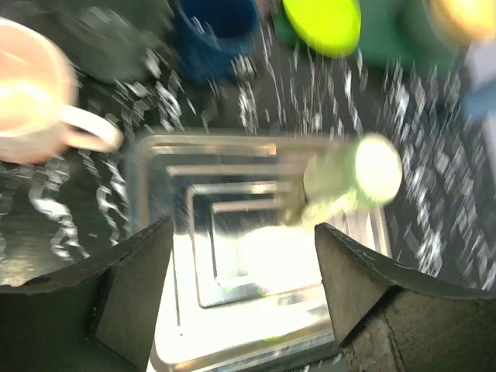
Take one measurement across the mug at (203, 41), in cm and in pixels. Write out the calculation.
Real span ≈ 8.1 cm
Edges: (173, 41), (252, 41)
Apparent span = 252 - 173 = 79 px
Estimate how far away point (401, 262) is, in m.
0.463
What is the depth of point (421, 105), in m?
0.562
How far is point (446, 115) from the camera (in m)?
0.592
